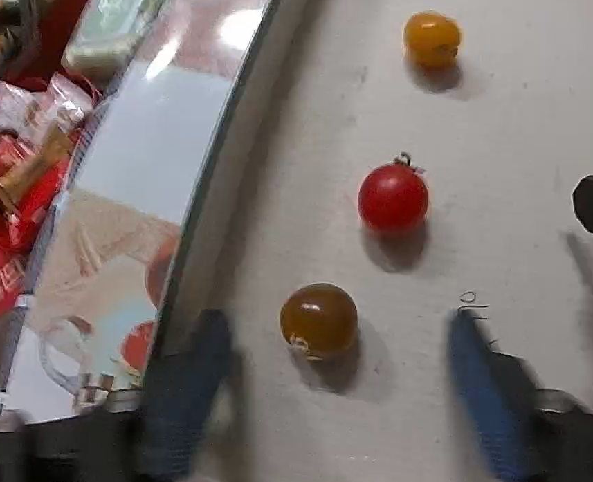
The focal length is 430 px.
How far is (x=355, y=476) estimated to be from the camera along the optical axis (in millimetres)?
122

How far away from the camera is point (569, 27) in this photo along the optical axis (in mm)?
149

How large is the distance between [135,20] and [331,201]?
0.314 m

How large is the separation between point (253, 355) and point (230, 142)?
6.7 centimetres

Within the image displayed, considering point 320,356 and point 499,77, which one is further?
point 499,77

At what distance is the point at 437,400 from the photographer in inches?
4.89

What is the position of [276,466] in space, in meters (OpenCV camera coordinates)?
(-0.008, 0.074, 0.126)

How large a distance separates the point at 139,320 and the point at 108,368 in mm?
23

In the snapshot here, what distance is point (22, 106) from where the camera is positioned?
0.337 metres

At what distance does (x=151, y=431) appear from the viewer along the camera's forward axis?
0.076 metres

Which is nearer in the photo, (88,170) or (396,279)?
(396,279)

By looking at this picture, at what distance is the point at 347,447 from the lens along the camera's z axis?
12.5 centimetres

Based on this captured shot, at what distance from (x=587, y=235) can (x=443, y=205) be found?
0.057 metres

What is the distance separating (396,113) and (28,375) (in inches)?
7.04

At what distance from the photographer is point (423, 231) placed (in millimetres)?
136

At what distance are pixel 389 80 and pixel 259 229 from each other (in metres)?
0.074

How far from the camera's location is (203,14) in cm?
17.1

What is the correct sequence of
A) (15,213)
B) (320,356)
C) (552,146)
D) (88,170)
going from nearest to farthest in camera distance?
(320,356) < (552,146) < (88,170) < (15,213)

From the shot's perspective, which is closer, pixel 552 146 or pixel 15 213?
pixel 552 146

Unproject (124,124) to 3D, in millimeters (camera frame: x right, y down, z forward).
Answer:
(-72, -47, 163)

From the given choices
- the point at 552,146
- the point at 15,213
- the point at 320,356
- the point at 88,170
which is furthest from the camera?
the point at 15,213

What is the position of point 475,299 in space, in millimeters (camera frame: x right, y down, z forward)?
(57, 20, 129)

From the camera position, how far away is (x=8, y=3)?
1.085ft
